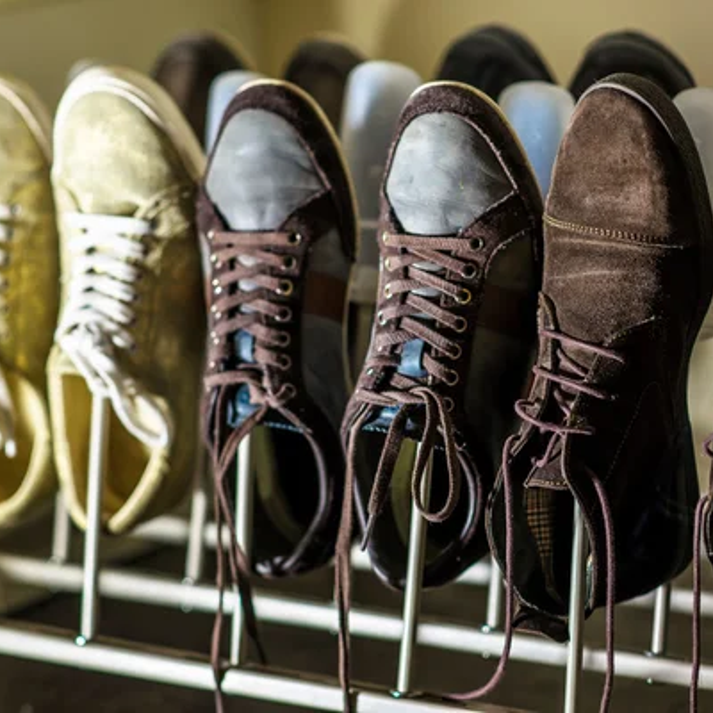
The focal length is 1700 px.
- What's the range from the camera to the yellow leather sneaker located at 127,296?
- 96.4 cm.
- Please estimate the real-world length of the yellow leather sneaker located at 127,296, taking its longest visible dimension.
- 26.0 cm.
